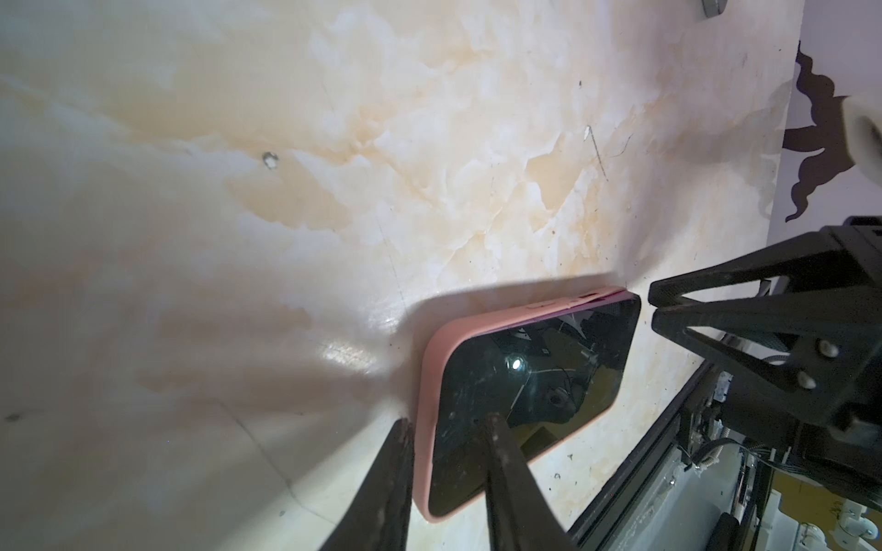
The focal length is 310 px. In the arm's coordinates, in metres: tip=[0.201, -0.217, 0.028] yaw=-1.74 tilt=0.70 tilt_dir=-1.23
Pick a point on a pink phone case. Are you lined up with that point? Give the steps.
Pink phone case: pixel (427, 405)
Where the gripper would land if lowered straight down: (424, 421)
Offset right in the image ≈ 0.002 m
Offset up in the image ≈ 0.003 m
Image right, in the arm's axes = (cos(yaw), sin(yaw)) = (cos(-1.74), sin(-1.74)) = (-0.168, -0.986)
Image up, in the arm's axes = (-sin(yaw), cos(yaw)) = (0.986, -0.168)
Move = offset right × image right + offset up × image up = 0.002 × (-0.168, -0.986) + 0.003 × (0.986, -0.168) = (0.003, -0.002) m
New position = tip + move = (0.201, -0.217) + (0.003, -0.002) = (0.204, -0.219) m
Length of the move = √(0.003² + (-0.002)²) = 0.004 m
Lined up (within 0.02 m)? 0.004 < 0.02, so yes
